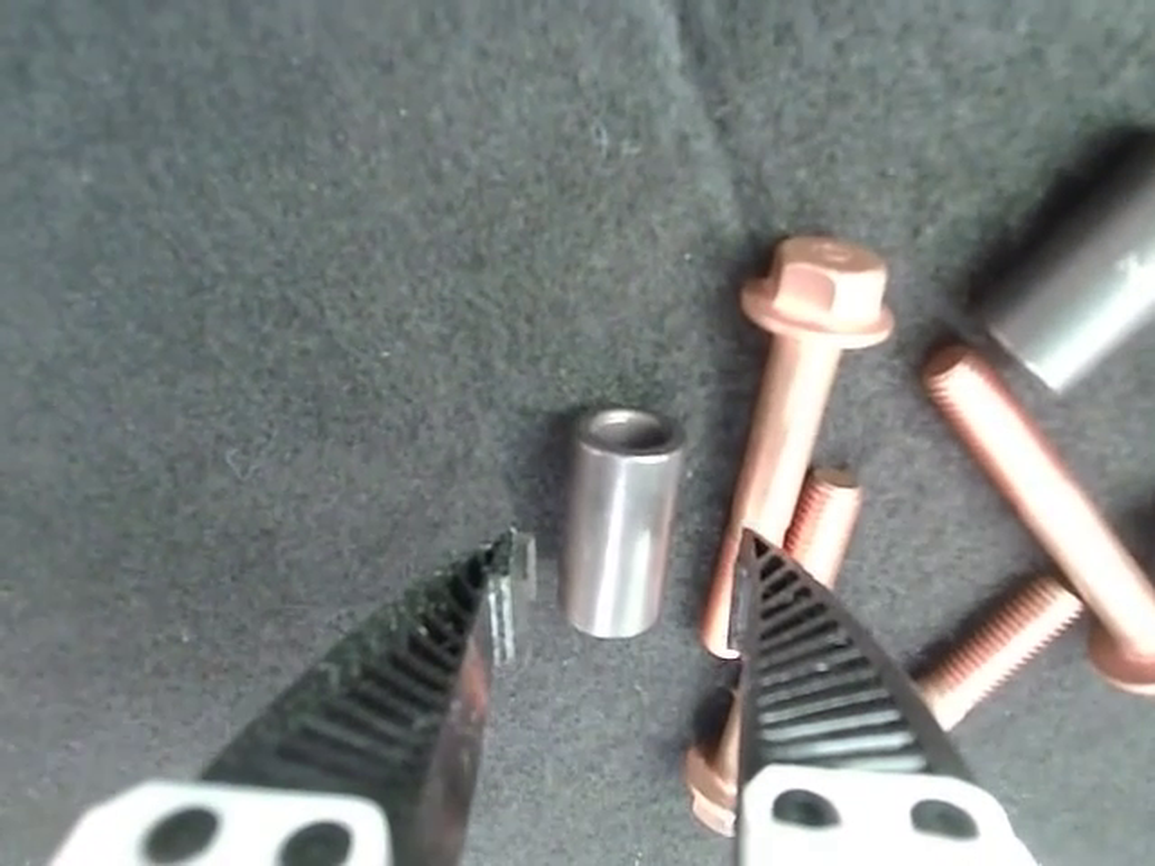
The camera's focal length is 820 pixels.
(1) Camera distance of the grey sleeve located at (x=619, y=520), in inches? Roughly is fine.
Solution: 5
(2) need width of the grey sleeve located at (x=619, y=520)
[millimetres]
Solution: 18
